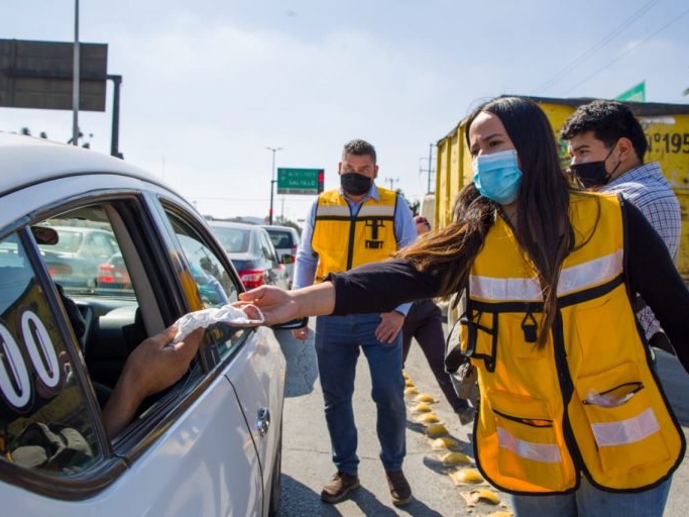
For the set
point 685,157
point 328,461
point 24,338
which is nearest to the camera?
point 24,338

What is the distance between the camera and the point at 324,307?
177 centimetres

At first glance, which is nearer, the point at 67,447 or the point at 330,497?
the point at 67,447

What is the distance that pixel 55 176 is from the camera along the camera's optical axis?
1.17 metres

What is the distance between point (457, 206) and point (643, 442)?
938 mm

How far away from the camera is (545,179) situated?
69.3 inches

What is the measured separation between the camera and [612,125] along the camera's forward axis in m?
2.57

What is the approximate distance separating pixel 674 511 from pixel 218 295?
3001mm

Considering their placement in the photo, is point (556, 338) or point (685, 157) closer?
point (556, 338)

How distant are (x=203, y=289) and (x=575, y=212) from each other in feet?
4.27

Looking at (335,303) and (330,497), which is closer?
(335,303)

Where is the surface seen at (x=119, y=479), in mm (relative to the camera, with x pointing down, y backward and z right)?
(424, -1128, -432)

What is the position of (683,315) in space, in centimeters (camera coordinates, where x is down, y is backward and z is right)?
(17, -166, 99)

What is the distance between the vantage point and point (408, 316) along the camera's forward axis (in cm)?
494

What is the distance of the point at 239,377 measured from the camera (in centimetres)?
202

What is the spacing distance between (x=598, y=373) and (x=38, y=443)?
1345 mm

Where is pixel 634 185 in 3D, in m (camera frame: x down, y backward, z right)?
(-0.31, -2.41, 1.22)

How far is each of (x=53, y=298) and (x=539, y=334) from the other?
1202 mm

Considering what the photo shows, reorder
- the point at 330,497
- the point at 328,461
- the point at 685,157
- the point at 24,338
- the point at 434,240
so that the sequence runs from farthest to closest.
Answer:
the point at 685,157
the point at 328,461
the point at 330,497
the point at 434,240
the point at 24,338

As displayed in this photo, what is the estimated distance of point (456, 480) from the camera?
375cm

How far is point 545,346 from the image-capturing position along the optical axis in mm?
1604

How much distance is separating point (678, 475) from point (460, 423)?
1.61 meters

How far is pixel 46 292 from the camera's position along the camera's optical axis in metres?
1.14
